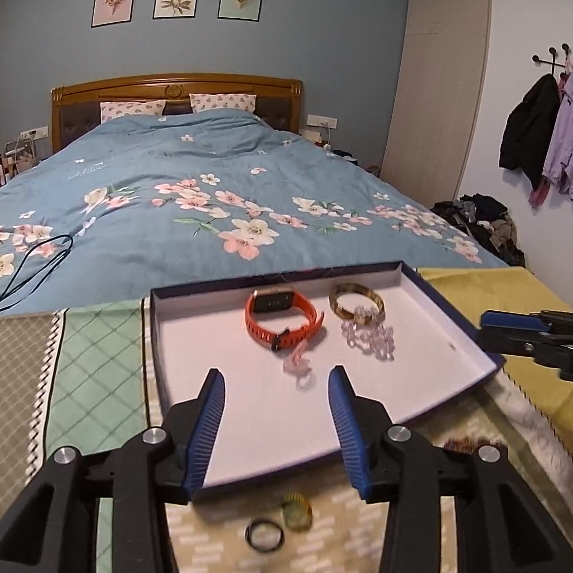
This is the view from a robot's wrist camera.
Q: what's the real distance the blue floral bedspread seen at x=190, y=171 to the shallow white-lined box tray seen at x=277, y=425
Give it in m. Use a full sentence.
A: distance from the blue floral bedspread seen at x=190, y=171 to the shallow white-lined box tray seen at x=277, y=425 is roughly 0.827 m
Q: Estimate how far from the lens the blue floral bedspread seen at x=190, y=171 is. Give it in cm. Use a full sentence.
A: The blue floral bedspread seen at x=190, y=171 appears at a camera distance of 84.8 cm.
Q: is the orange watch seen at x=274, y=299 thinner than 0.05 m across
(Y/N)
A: N
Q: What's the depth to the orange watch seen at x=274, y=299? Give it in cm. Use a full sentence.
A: From the viewpoint of this photo, the orange watch seen at x=274, y=299 is 30.1 cm away.
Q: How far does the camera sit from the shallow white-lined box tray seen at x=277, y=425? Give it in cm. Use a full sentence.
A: The depth of the shallow white-lined box tray seen at x=277, y=425 is 21.0 cm.
